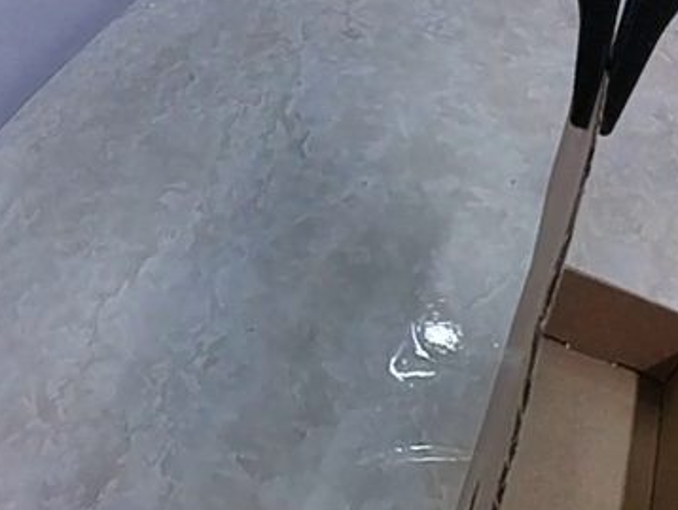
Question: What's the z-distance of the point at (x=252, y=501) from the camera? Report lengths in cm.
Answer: 33.1 cm.

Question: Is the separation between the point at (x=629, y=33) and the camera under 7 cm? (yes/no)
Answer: No.

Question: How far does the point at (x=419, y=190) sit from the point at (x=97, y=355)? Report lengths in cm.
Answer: 23.4 cm.

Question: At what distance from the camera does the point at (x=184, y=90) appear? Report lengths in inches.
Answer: 20.8 in.

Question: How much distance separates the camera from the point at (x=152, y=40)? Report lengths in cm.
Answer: 57.5 cm.

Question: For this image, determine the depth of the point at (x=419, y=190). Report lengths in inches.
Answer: 17.6 in.

